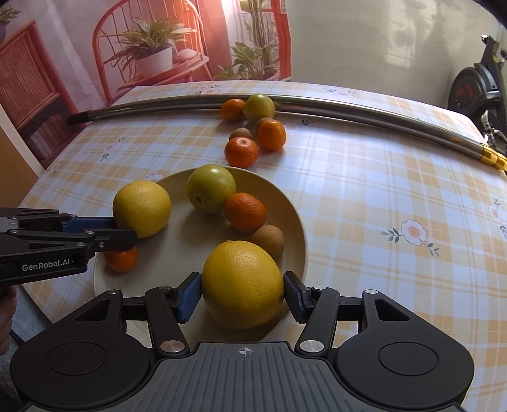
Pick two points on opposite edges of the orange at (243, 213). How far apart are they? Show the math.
Actual span ≈ 3.2 cm
Endpoints: (233, 226), (257, 198)
Span in the image = sqrt((257 - 233)^2 + (226 - 198)^2) = 37 px
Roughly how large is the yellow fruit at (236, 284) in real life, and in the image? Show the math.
Actual span ≈ 4.5 cm
Endpoints: (202, 292), (281, 276)
Span in the image = sqrt((281 - 202)^2 + (292 - 276)^2) = 81 px
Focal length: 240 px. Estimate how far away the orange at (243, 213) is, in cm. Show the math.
Distance from the camera = focal length * actual span / span in the image = 240 * 3.2 / 37 = 20.8 cm
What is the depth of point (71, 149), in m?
0.416
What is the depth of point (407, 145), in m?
0.264
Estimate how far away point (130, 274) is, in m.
0.208
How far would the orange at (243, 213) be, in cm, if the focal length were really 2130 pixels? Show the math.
Distance from the camera = focal length * actual span / span in the image = 2130 * 3.2 / 37 = 184.2 cm
